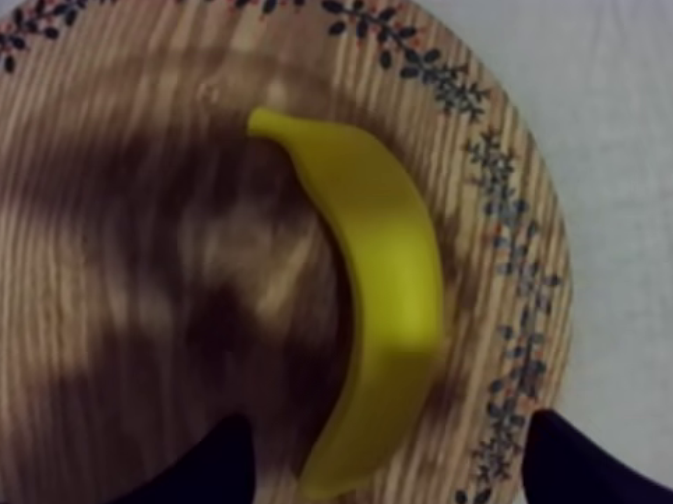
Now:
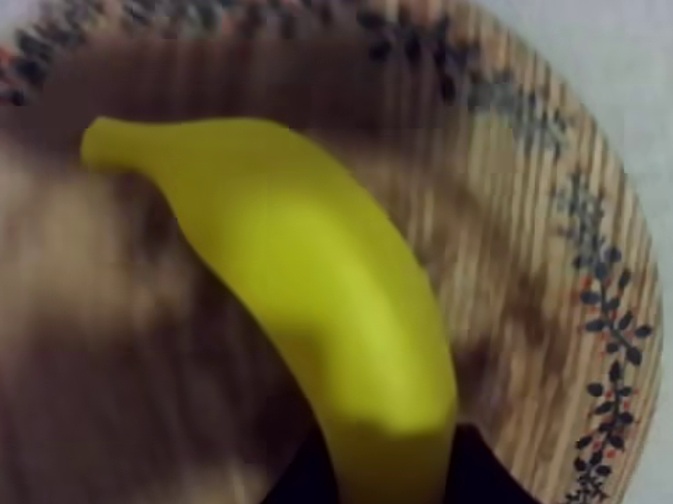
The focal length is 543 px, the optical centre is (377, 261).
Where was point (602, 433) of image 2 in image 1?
[514, 379]
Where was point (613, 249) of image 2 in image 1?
[521, 201]
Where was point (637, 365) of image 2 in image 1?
[547, 313]
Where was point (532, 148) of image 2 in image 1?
[451, 110]
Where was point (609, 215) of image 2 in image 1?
[518, 172]
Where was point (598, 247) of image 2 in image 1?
[507, 197]
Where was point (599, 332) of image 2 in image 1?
[509, 276]
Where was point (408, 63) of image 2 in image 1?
[357, 38]
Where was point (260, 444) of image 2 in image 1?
[198, 347]
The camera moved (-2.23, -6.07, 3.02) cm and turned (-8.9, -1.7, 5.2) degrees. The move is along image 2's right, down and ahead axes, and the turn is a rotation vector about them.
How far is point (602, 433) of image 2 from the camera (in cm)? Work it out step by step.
Match in image 1: (514, 379)
Lens distortion: too large to triangulate
Estimated depth ≈ 20.0 cm
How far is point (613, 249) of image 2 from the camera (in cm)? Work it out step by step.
Match in image 1: (521, 201)
Lens distortion: too large to triangulate
Estimated depth ≈ 18.4 cm
